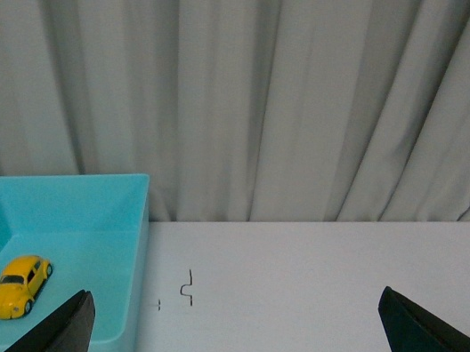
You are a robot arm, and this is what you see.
(1) what length is the yellow beetle toy
A rough figure will do.
Solution: ~8 cm
(2) I'd like the distance from the camera to the yellow beetle toy. A rough figure will do.
Solution: ~42 cm
(3) Ignore everything else; how wide is the yellow beetle toy? A rough figure will do.
Solution: ~4 cm
